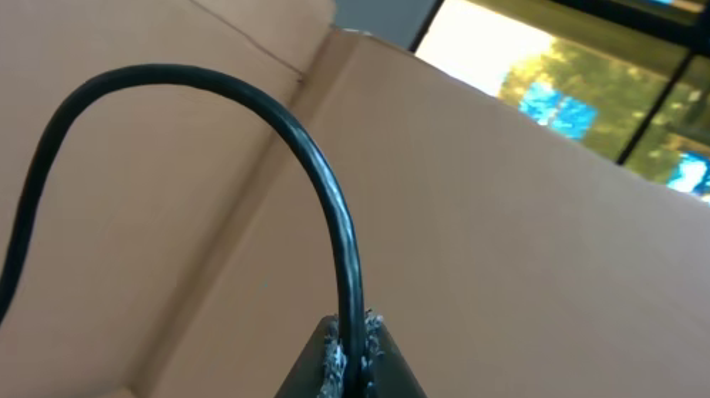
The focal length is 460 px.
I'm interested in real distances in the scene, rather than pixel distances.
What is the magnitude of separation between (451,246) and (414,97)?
8.53 inches

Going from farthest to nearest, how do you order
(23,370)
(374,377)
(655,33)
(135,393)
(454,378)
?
(655,33) → (135,393) → (23,370) → (454,378) → (374,377)

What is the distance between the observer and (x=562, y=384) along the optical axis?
0.555 metres

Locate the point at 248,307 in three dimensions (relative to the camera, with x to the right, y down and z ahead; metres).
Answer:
(-0.174, 0.177, 0.764)

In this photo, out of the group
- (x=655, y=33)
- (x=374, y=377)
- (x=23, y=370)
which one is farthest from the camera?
(x=655, y=33)

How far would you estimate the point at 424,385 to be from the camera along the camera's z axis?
0.624 meters

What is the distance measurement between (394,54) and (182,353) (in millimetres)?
619

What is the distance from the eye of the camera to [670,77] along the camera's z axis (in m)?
1.710

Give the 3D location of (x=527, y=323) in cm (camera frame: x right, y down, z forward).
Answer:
(21.3, 15.4, 57.6)

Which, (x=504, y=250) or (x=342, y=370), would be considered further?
(x=504, y=250)

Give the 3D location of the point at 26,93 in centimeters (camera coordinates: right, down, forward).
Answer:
(-31.8, -10.3, 44.2)

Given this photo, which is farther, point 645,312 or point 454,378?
point 454,378

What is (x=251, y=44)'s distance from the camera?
0.617 metres

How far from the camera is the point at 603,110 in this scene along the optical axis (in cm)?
181.4

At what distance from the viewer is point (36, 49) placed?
1.401ft

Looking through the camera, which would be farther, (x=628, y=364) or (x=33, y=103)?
(x=628, y=364)

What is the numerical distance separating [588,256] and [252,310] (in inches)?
19.89

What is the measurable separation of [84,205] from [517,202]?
1.776 ft

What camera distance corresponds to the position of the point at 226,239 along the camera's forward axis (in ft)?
2.614

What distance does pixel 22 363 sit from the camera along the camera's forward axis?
64.0 centimetres

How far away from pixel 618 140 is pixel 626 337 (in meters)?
1.495

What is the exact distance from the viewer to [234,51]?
1.983 feet

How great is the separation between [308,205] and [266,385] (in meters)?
0.291
